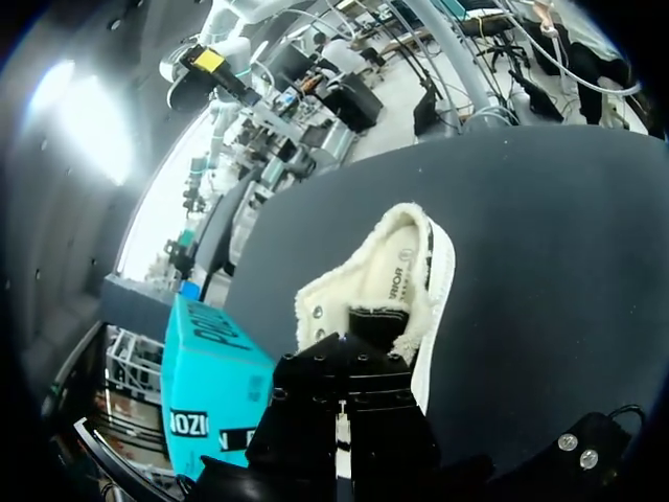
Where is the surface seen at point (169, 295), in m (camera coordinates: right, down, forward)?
(-1.396, 0.313, 1.389)

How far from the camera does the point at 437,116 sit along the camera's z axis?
2.902 ft

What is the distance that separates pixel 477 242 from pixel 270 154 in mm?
3937

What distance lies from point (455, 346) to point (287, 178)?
3.13m

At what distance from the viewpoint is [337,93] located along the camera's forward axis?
168.7cm

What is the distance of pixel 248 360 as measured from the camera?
0.28 metres

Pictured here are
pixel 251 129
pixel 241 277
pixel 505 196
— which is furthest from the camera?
pixel 251 129

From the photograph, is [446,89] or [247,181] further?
[247,181]

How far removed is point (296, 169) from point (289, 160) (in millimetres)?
179

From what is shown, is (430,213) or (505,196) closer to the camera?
(505,196)

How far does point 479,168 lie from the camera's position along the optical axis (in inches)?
7.97

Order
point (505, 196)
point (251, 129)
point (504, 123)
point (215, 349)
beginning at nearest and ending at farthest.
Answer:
point (505, 196) → point (215, 349) → point (504, 123) → point (251, 129)

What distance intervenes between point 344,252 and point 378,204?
8.2cm

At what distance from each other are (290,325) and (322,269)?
103mm

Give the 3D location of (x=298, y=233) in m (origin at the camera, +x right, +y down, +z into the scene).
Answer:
(-0.083, -0.046, 0.426)

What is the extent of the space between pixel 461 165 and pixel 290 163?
7.603 feet

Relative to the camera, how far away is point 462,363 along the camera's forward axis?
0.15 m

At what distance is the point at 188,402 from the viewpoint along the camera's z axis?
201 mm

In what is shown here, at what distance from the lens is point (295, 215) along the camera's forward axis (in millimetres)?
471

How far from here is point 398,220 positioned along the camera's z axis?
20.5cm

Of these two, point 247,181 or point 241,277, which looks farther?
point 247,181

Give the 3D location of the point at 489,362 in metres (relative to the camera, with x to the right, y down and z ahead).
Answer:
(0.118, 0.083, 0.132)

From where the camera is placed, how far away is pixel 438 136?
847mm
